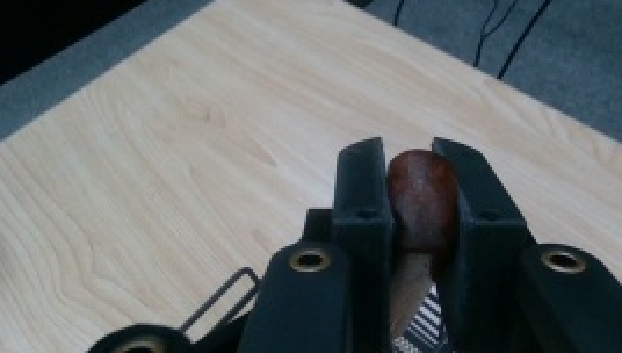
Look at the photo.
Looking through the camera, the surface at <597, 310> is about 2 inches away.
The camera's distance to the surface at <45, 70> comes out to 58 inches.
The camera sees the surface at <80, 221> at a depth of 17 inches.
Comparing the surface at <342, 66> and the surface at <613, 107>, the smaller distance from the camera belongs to the surface at <342, 66>.
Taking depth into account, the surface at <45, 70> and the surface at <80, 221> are 48 inches apart.
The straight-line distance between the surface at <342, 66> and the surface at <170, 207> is 8 inches.
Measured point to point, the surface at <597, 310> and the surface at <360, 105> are 16 inches apart.
